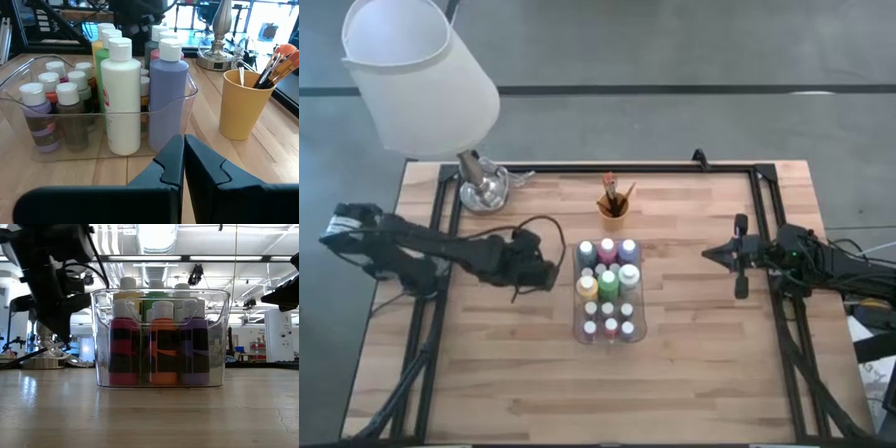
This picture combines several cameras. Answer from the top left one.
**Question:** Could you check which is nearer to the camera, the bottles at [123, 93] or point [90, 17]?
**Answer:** The bottles at [123, 93].

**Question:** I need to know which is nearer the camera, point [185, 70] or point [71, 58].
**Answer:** Point [185, 70].

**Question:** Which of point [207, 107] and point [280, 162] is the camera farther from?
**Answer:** Point [207, 107].

